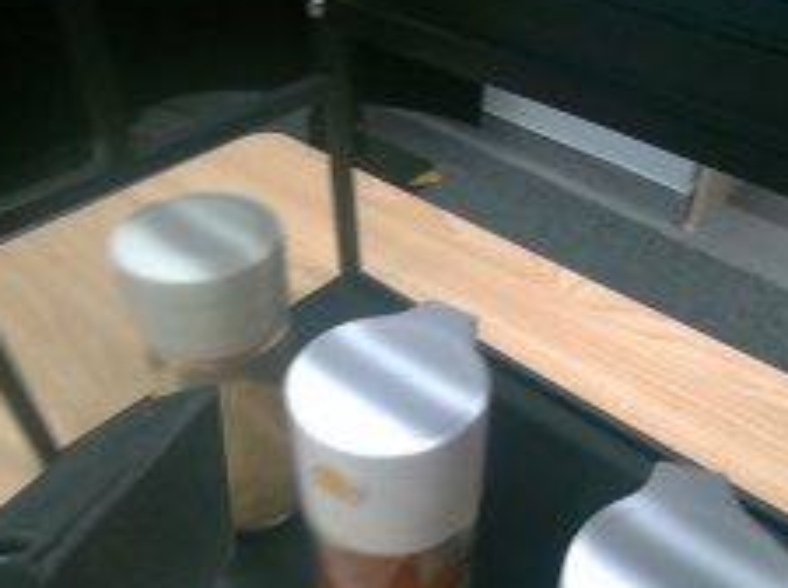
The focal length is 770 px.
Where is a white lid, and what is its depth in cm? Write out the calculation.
Location: (197, 243)
Edges: (181, 198), (233, 354)
Span in the image = sqrt((233 - 181)^2 + (354 - 198)^2) = 164 px
Physical span: about 6.0 cm
Distance from the camera = focal length * physical span / span in the image = 770 * 6.0 / 164 = 28.2 cm
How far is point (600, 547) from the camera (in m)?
0.19
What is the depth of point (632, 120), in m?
0.31
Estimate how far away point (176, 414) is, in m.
0.09
